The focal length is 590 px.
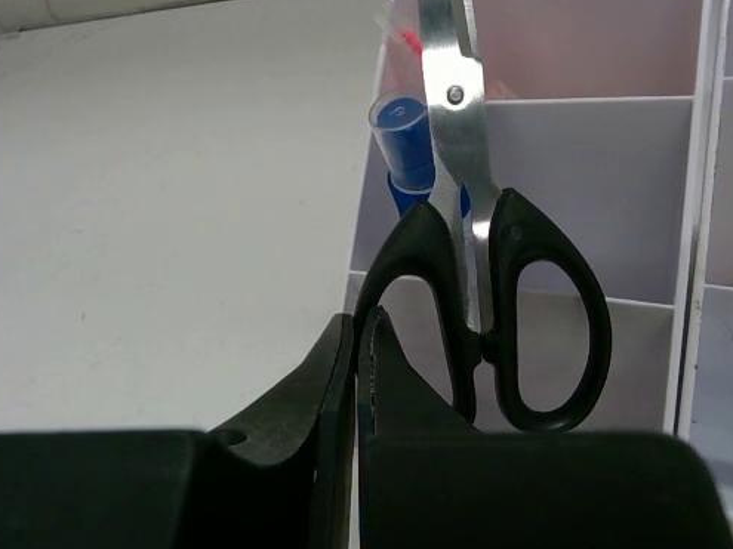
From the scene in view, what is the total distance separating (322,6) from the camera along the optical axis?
1.550 ft

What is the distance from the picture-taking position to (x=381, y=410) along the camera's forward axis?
0.085m

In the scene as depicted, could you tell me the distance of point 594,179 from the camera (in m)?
0.177

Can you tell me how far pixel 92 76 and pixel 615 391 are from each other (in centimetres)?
54.6

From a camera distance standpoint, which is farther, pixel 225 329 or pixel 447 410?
pixel 225 329

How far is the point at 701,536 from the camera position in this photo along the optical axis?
0.030 metres

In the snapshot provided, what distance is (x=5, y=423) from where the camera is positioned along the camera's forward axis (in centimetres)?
32.3

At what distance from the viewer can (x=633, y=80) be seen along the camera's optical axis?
188 mm

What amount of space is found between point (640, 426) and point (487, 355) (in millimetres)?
58

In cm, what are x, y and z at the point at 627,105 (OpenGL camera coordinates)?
(6.9, 4.5, -15.1)

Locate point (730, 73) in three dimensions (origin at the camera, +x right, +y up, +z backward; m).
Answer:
(0.119, 0.066, -0.183)

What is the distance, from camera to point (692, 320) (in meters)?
0.139

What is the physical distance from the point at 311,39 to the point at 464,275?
0.361 metres

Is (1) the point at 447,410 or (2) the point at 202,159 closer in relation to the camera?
(1) the point at 447,410

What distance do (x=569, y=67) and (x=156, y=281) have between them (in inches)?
10.16

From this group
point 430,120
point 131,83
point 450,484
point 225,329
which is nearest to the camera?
point 450,484

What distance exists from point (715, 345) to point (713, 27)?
0.086 metres

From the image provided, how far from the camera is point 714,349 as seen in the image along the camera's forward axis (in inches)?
6.28

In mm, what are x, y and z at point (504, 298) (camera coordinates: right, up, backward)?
(33, -6, -142)

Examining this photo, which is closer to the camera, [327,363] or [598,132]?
[327,363]

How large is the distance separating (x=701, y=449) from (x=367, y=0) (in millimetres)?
394

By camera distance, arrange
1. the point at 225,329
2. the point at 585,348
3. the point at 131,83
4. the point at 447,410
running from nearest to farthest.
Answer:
the point at 447,410
the point at 585,348
the point at 225,329
the point at 131,83

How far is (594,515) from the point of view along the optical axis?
1.21 inches
